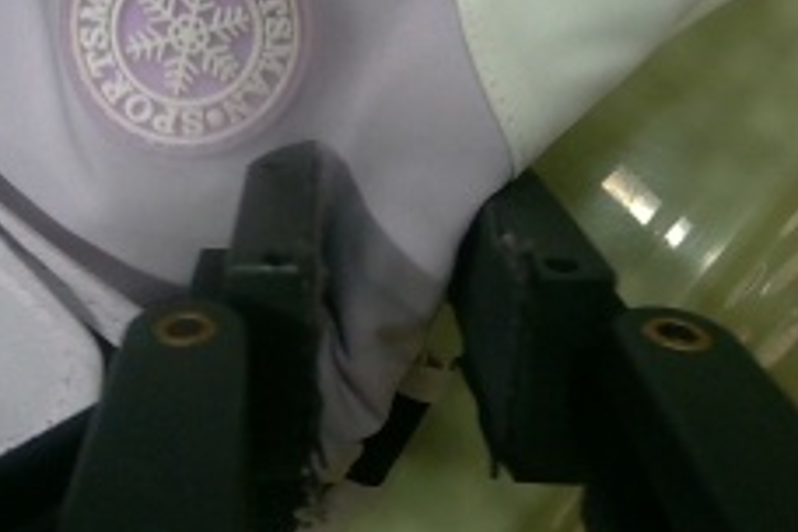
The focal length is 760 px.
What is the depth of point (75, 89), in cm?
8.7
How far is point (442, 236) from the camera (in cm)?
9.0
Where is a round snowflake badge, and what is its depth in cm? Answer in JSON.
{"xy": [180, 26], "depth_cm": 8.6}
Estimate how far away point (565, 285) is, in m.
0.074
